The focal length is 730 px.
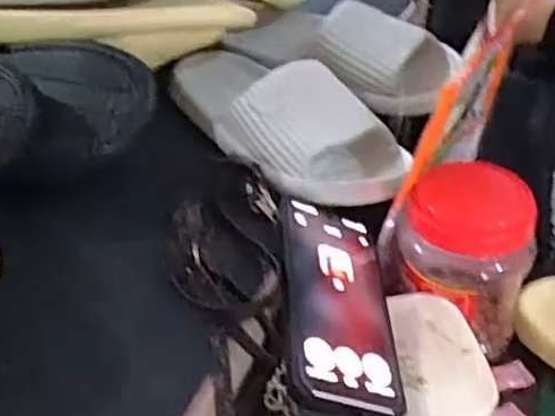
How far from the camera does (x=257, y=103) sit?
550mm

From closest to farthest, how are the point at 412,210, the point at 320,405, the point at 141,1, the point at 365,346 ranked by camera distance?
the point at 320,405 < the point at 365,346 < the point at 412,210 < the point at 141,1

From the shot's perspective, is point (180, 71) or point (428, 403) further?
point (180, 71)

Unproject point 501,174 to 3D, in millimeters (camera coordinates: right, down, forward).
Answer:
(157, -23, 501)

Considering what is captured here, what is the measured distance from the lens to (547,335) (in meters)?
0.54

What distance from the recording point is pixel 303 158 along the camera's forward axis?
20.59 inches

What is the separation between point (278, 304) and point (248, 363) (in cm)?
4.5

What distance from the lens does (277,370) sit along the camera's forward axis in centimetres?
43.0

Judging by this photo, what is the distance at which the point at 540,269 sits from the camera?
0.63 metres

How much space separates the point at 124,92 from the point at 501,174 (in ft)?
0.88

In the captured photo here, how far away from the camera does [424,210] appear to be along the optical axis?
0.49 meters

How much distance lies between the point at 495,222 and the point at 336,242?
111 millimetres

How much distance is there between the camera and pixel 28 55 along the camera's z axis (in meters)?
0.51

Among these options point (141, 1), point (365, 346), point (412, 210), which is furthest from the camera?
point (141, 1)

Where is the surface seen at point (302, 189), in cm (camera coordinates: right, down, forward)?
(1.8, -1.4, 52.5)

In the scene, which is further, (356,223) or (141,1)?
(141,1)

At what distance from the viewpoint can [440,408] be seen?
17.31 inches

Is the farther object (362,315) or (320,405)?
(362,315)

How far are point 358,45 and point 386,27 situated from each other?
0.105 feet

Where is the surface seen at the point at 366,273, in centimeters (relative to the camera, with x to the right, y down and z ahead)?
(6.1, 4.5, 49.8)

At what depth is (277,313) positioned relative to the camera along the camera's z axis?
0.45 m

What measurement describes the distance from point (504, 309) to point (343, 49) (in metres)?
0.26

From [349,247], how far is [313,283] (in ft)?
0.18
